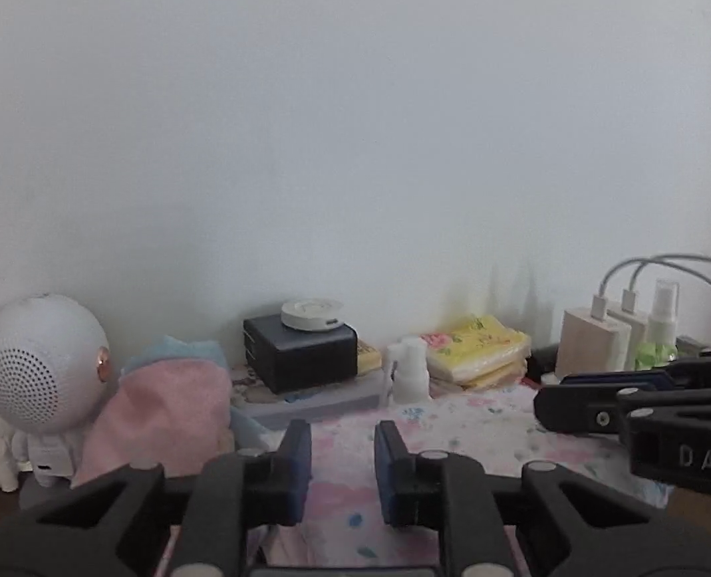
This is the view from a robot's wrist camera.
[INFO] which nearer point column 527, row 67 or point column 634, row 457: point column 634, row 457
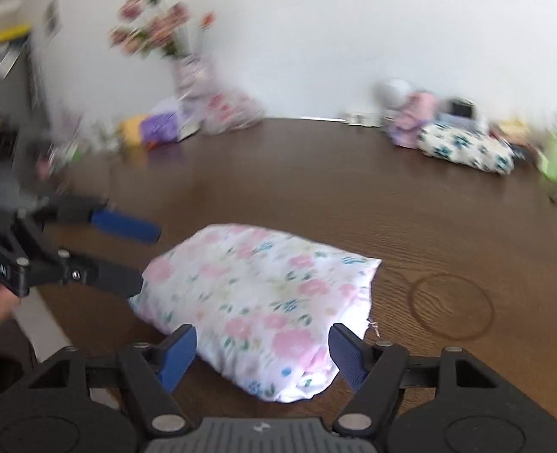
[INFO] which nearer point column 163, row 273 or point column 494, row 151: point column 163, row 273
